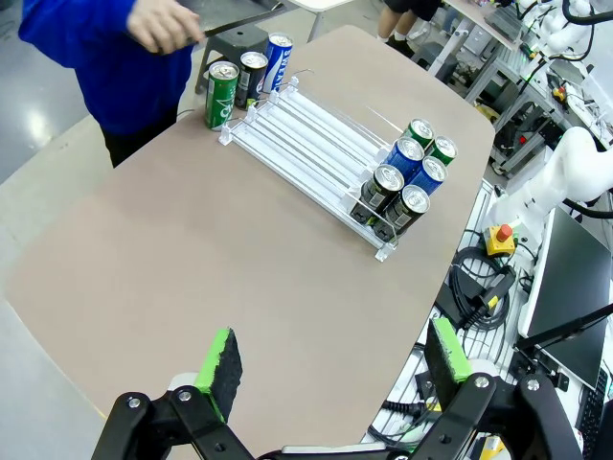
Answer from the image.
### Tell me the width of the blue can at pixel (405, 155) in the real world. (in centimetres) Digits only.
5.3

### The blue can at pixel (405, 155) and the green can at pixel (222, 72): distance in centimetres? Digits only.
34.1

